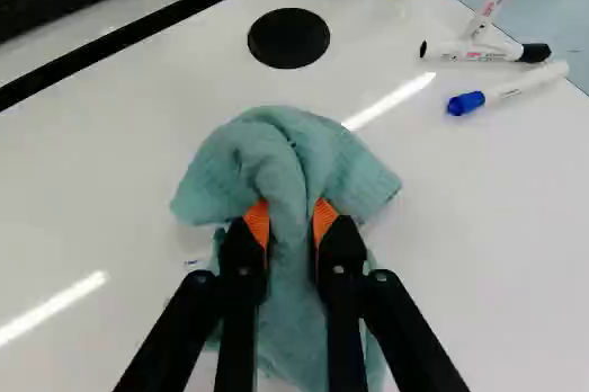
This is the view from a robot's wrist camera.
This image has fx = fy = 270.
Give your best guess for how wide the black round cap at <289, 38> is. About 88 mm.
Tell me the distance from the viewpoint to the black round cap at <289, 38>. Roughly 289 mm from the viewpoint.
